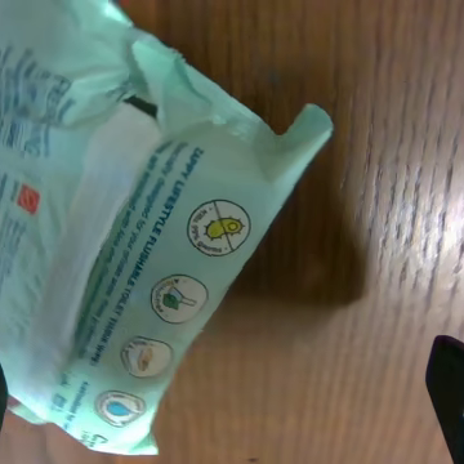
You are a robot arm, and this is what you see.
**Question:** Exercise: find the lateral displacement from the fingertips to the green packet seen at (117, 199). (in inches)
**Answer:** left: 0.7 inches

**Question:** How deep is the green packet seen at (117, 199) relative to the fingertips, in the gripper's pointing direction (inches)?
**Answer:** 0.4 inches

